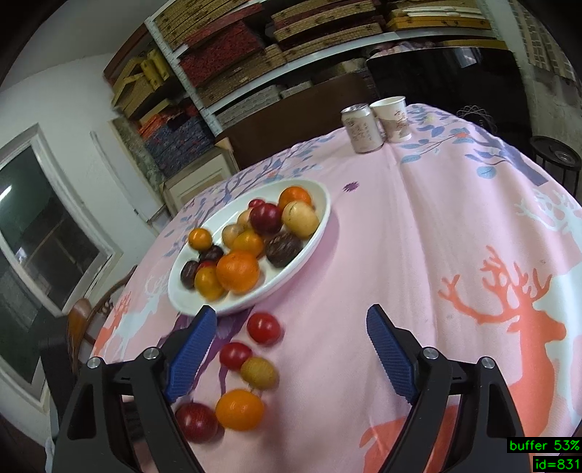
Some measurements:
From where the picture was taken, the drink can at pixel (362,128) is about 356 mm away.
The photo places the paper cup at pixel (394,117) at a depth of 331 mm.
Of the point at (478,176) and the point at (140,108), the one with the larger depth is the point at (140,108).
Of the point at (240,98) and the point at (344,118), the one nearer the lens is the point at (344,118).
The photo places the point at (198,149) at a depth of 1306 mm.
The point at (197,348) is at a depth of 85 mm.
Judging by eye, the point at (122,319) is 344 mm from the camera.
